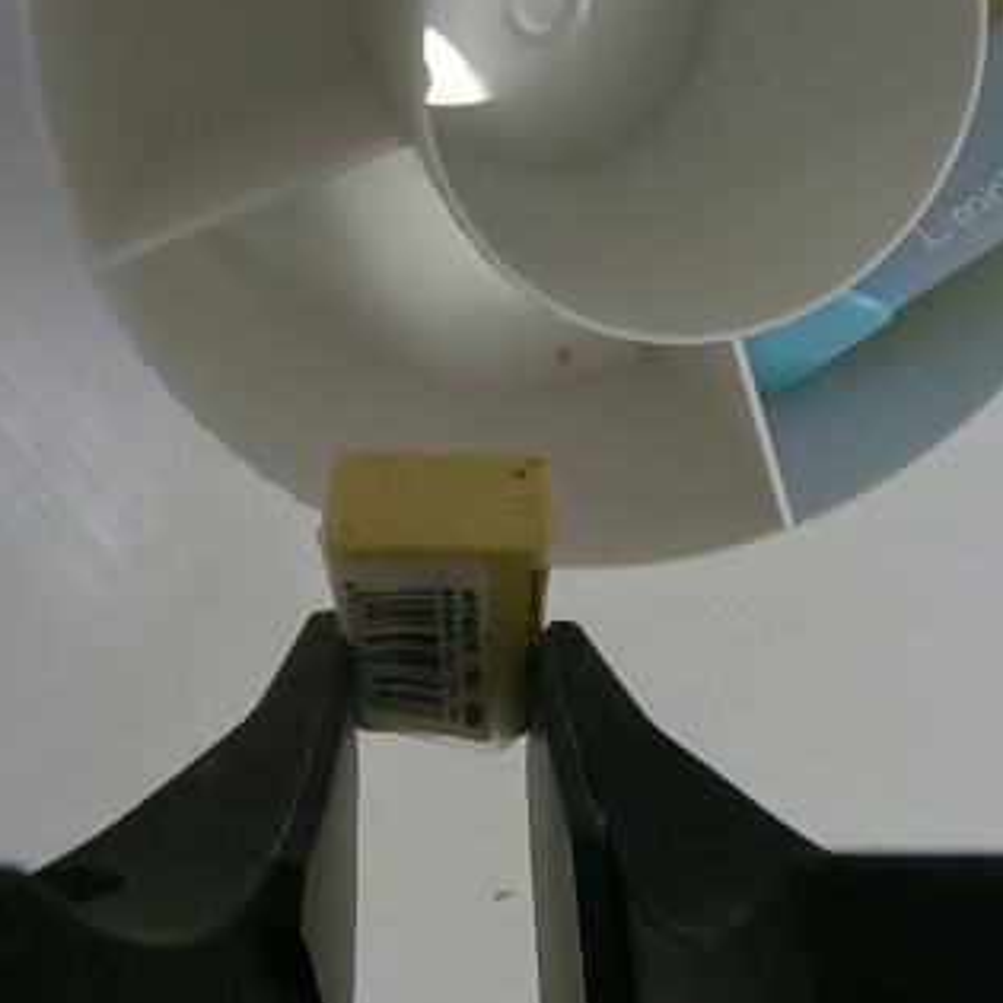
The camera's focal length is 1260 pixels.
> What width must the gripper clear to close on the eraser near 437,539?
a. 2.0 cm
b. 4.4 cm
a.
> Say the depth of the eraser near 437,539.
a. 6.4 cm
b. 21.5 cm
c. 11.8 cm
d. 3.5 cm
c.
